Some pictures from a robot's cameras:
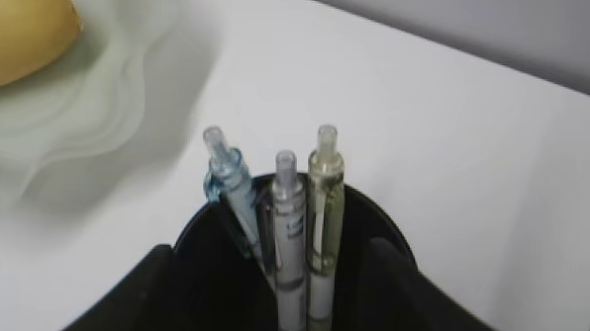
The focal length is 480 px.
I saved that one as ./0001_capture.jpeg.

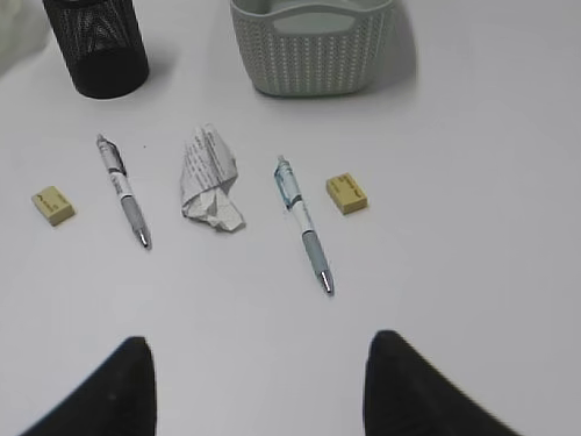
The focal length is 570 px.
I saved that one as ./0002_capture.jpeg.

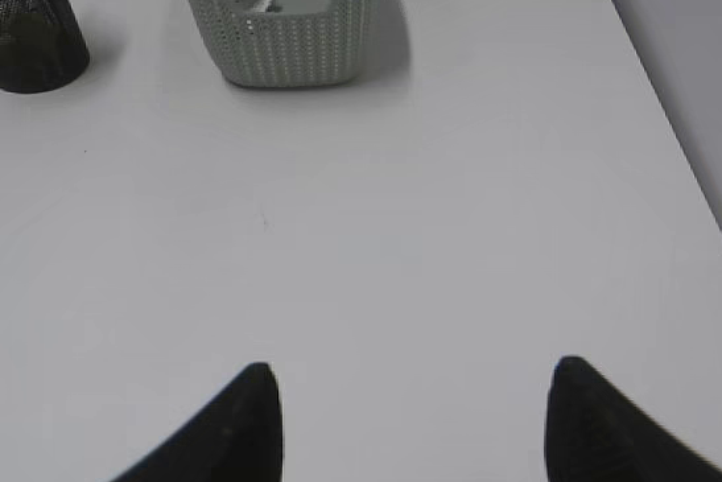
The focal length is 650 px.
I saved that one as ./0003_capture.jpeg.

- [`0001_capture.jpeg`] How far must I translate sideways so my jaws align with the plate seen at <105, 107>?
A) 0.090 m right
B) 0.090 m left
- B
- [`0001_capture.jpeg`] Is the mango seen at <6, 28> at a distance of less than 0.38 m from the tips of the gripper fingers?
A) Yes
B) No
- A
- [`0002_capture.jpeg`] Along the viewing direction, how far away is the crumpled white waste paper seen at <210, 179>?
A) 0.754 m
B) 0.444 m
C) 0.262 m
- B
